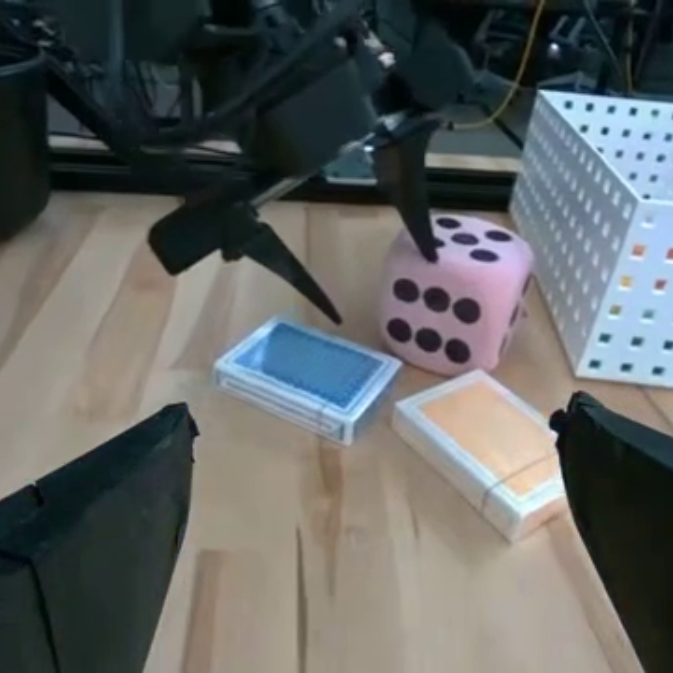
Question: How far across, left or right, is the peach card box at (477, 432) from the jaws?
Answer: right: 2.6 in

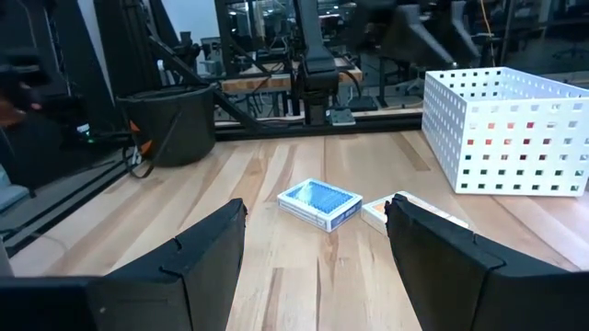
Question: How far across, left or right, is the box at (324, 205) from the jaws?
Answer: right: 1.1 in

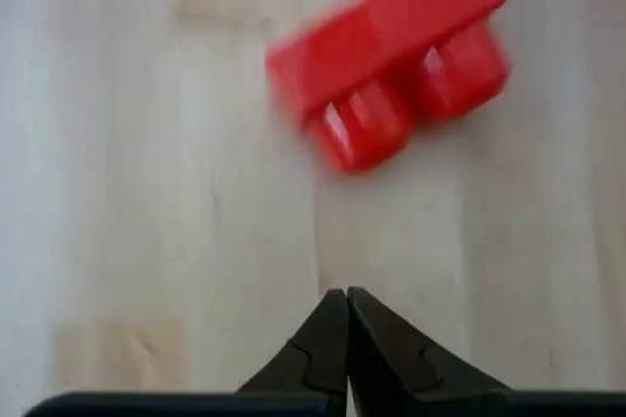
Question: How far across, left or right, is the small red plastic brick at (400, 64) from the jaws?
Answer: right: 0.5 in

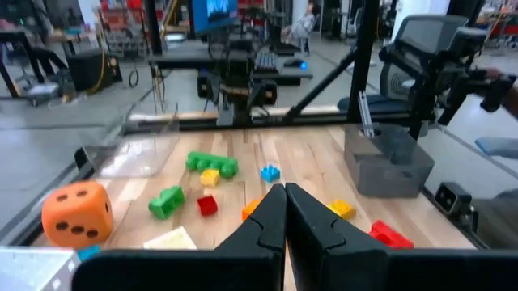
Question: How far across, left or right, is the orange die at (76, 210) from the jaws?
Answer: left: 11.6 in

